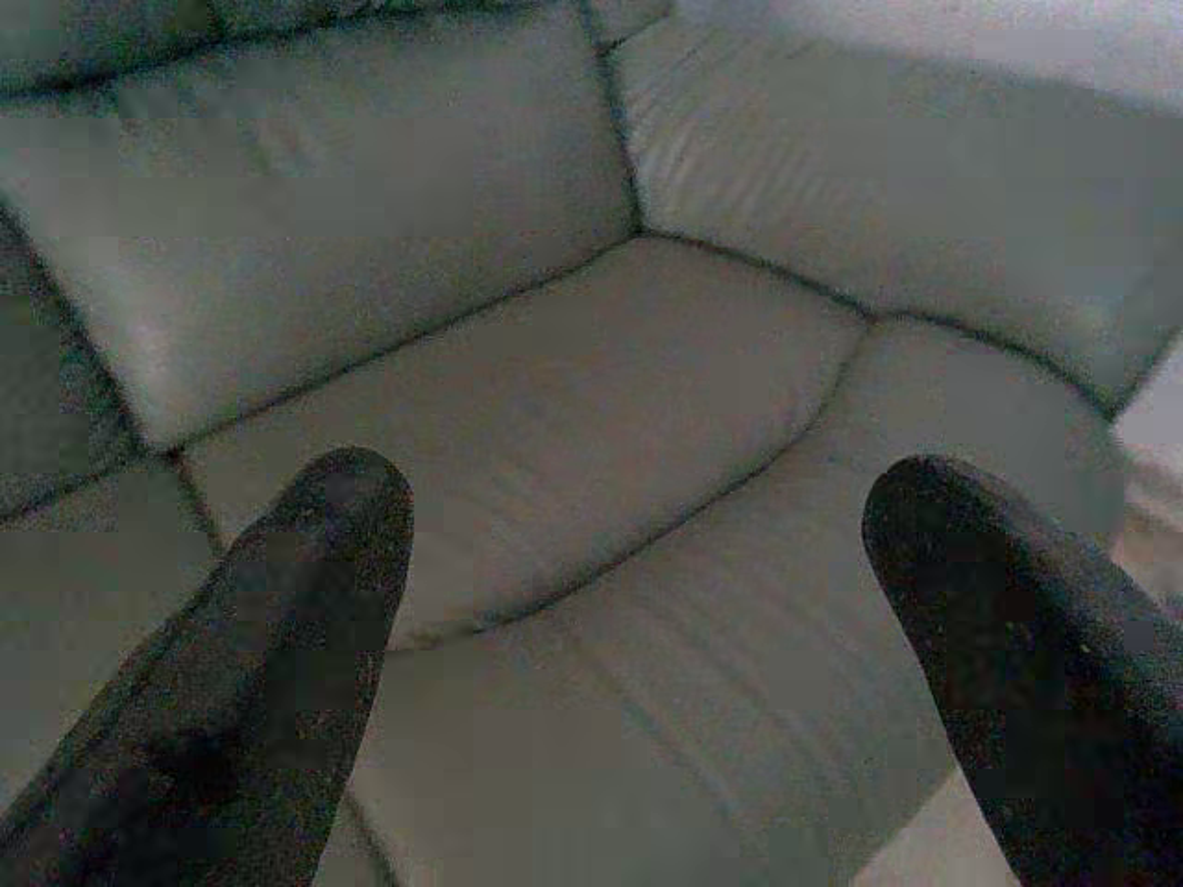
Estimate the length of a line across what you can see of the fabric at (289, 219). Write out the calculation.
True span ~ 54.0 cm
Edge pixels: (64, 283), (612, 129)
Span in the image = sqrt((612 - 64)**2 + (283 - 129)**2) = 569 px
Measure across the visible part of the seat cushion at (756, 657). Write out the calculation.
True span ~ 22.6 cm
Edge pixels: (671, 530), (881, 841)
Span in the image = sqrt((881 - 671)**2 + (841 - 530)**2) = 375 px
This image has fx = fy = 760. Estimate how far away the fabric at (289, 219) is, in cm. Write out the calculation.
Distance from the camera = focal length * true span / span in the image = 760 * 54.0 / 569 = 72.1 cm
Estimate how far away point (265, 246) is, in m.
0.614
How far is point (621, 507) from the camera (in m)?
0.549
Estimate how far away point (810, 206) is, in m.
0.714
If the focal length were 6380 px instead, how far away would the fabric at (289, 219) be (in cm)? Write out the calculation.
Distance from the camera = focal length * true span / span in the image = 6380 * 54.0 / 569 = 605.5 cm
